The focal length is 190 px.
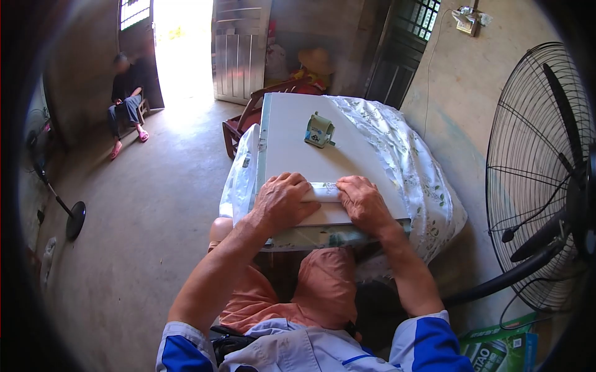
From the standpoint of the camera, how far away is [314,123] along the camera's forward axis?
48.1 centimetres

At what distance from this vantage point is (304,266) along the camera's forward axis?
24.49 inches

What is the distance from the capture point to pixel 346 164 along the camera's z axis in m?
0.506

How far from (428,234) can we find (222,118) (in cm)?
178.1

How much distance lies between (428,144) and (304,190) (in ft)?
2.248

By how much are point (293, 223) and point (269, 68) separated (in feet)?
5.083

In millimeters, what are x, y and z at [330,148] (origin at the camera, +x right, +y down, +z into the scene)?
(53, -111, 520)

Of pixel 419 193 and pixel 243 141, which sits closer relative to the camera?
pixel 419 193

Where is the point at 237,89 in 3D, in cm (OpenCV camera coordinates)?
(-71.7, -96.3, 156.2)

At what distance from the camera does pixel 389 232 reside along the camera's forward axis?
12.94 inches

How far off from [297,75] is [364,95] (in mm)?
676

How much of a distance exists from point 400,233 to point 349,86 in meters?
1.716

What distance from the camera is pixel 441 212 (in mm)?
423

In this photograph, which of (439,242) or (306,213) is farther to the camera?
(439,242)

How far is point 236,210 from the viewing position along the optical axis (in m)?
0.491

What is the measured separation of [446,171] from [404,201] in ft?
1.305

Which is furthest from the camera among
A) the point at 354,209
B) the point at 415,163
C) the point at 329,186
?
the point at 415,163

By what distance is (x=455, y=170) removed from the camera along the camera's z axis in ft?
1.950

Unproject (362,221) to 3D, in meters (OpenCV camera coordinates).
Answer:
(0.098, 0.063, 0.354)

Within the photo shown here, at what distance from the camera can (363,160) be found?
580 millimetres

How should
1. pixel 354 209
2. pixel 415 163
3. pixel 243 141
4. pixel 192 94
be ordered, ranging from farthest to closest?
pixel 192 94, pixel 243 141, pixel 415 163, pixel 354 209

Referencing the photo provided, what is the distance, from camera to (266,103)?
661mm

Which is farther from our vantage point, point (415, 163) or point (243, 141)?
point (243, 141)
